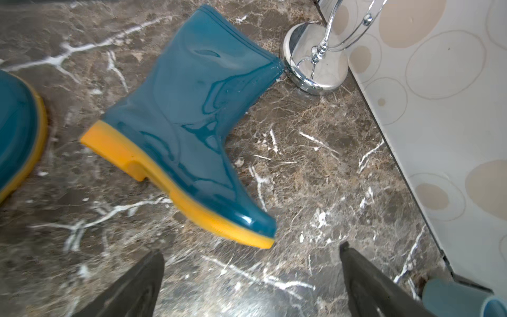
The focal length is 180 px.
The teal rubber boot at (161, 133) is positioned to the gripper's left.
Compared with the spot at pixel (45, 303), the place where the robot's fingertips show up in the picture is higher.
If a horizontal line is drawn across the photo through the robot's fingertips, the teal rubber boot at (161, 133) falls above it.
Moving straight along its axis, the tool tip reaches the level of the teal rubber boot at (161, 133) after 13.5 centimeters.
